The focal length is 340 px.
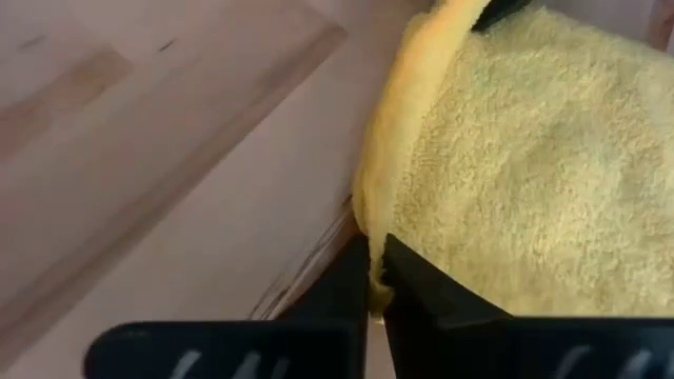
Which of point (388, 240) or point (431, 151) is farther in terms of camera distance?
point (431, 151)

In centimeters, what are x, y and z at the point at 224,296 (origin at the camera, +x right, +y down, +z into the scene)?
(-3.1, 2.8, 9.1)

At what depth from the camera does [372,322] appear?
96mm

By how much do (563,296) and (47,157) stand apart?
160 mm

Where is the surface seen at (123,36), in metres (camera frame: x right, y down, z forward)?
(-0.067, -0.048, 0.104)

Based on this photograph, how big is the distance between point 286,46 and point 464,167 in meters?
0.07

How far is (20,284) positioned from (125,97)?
0.06 metres

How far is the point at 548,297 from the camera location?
0.366 feet

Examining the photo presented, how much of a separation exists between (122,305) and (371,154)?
8.2 centimetres

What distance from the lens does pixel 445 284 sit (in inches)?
2.78

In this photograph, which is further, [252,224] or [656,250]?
[656,250]

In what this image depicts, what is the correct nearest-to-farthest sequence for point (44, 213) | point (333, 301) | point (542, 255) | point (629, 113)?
1. point (333, 301)
2. point (44, 213)
3. point (542, 255)
4. point (629, 113)

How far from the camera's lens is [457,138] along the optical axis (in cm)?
12.5

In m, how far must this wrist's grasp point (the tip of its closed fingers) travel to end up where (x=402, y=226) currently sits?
0.01

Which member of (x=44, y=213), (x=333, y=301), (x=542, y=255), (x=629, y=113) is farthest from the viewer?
(x=629, y=113)

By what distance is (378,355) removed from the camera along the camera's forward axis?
0.09 metres

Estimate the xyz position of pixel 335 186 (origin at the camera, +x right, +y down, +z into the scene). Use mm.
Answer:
(-1, -1, 108)

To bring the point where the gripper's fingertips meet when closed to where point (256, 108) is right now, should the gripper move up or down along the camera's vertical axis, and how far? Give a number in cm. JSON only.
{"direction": "up", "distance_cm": 4.5}

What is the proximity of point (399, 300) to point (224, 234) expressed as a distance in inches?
2.01

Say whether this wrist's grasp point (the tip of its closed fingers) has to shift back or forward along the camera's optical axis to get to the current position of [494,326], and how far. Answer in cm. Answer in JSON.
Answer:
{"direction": "back", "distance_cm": 7.0}

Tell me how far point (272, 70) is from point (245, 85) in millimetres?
11

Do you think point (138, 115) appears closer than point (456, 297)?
No

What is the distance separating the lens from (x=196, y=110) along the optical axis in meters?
0.10

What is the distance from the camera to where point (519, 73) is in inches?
5.51

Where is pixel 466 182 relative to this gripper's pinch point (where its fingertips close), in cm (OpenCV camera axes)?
(3.3, -2.1, 1.0)

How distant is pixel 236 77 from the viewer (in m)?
0.11

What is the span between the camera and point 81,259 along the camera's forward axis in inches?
3.35
